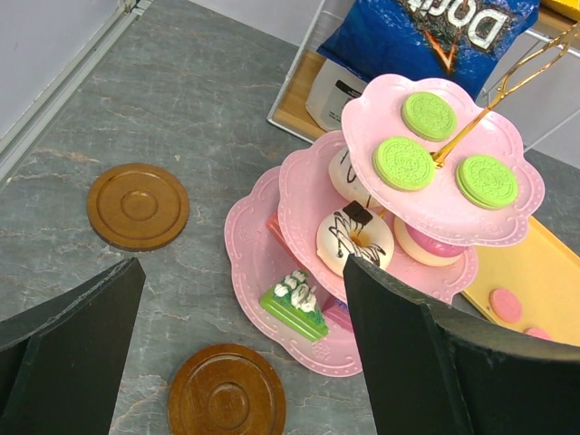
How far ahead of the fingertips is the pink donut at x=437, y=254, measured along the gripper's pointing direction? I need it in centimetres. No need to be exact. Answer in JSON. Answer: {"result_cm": 12}
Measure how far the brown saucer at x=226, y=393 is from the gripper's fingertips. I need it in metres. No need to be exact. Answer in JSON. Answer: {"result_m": 0.26}
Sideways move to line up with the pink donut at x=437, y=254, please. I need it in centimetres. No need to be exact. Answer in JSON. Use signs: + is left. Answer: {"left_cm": -17}
